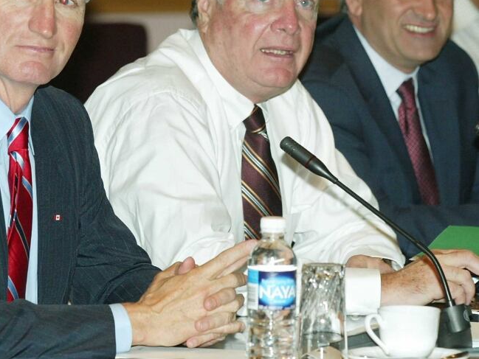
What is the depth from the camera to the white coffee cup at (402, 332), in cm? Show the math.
Edge pixels: (365, 330), (438, 330)
Physical size across the line of sight ~ 9.2 cm
Apparent size = 438 - 365 = 73 px
Focal length ~ 2680 px
Distance = focal length * physical size / apparent size = 2680 * 9.2 / 73 = 337.8 cm
